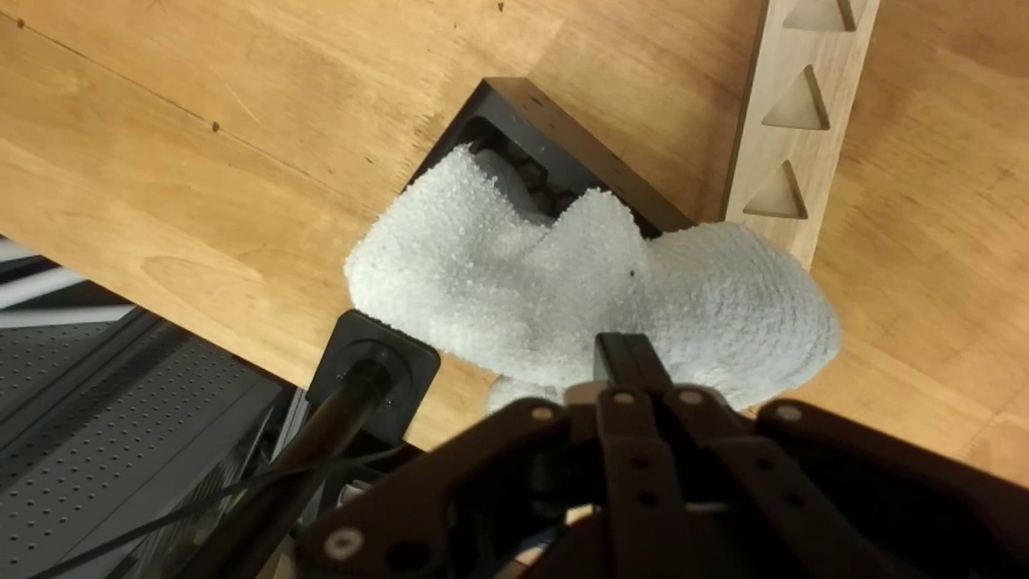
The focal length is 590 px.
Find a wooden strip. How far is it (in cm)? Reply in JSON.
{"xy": [816, 30], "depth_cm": 29.8}
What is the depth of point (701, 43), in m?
0.319
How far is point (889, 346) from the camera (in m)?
0.362
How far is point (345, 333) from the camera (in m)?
0.401
